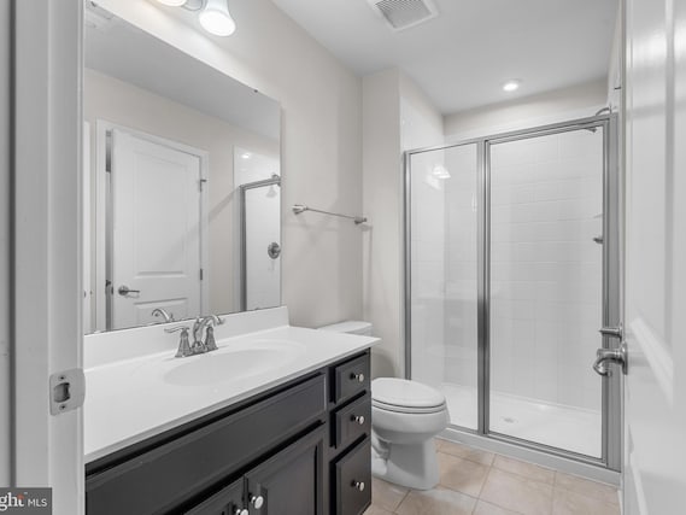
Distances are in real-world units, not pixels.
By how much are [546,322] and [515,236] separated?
2.10 feet

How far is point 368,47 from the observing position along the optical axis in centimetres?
218

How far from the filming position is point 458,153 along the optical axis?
2411mm

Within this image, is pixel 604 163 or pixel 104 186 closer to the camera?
pixel 104 186

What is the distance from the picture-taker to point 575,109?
263cm

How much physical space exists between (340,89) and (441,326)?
181 cm

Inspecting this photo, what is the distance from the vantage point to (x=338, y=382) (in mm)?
1293

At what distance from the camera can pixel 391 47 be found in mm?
2176

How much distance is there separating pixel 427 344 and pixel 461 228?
88 cm

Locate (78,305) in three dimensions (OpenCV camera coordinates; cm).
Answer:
(-36, 7, 48)

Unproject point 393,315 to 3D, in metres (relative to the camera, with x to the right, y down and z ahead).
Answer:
(0.35, 0.40, 2.37)

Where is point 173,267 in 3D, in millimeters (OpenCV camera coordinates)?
(-675, 38, 1401)

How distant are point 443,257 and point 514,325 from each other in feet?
2.25

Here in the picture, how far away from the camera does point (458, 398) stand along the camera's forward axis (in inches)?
98.0

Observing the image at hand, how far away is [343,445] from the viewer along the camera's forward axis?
133 centimetres

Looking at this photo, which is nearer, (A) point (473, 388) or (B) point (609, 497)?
(B) point (609, 497)

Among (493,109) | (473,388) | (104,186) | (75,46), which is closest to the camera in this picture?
(75,46)

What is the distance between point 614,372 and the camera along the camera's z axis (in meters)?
1.78

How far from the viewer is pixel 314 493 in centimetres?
119

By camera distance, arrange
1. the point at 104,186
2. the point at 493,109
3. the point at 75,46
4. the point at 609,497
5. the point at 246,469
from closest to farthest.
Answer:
the point at 75,46 → the point at 246,469 → the point at 104,186 → the point at 609,497 → the point at 493,109

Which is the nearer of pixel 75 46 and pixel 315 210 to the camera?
pixel 75 46

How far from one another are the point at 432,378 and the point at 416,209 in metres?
1.24

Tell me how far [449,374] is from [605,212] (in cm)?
146
